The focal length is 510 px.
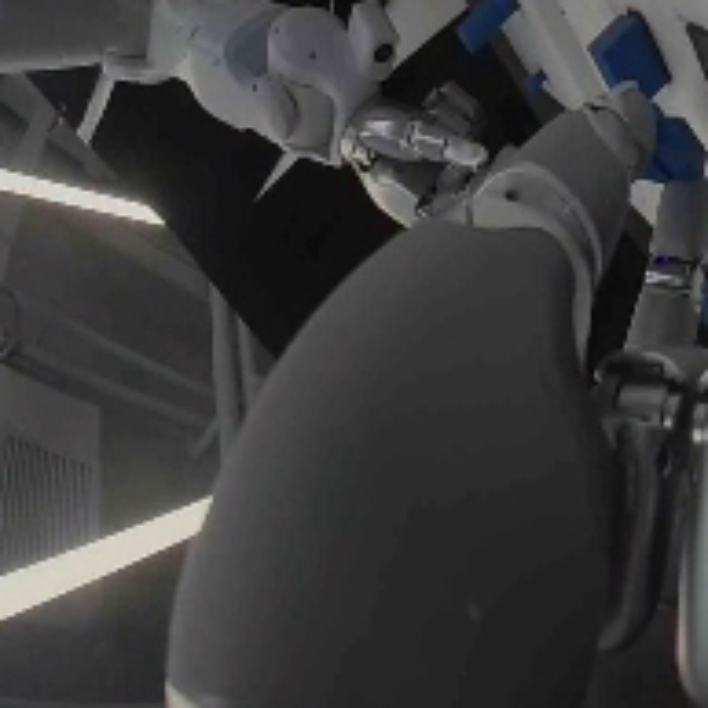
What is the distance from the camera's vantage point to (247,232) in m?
1.59

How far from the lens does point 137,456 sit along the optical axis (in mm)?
2750

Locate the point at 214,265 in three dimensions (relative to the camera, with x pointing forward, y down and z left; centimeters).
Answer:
(167.1, -22.0, 46.7)

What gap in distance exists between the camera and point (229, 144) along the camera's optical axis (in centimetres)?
145.3

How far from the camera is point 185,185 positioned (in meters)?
1.54

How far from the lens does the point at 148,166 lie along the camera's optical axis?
1.52m

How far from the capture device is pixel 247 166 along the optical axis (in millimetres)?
1486

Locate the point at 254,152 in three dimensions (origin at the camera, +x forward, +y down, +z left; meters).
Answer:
(1.444, -0.454, 0.307)

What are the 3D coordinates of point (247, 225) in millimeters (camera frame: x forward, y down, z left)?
(1575, -308, 341)

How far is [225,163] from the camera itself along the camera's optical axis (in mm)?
1489

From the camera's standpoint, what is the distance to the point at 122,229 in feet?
10.23

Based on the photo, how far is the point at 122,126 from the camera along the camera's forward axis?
1.45 metres
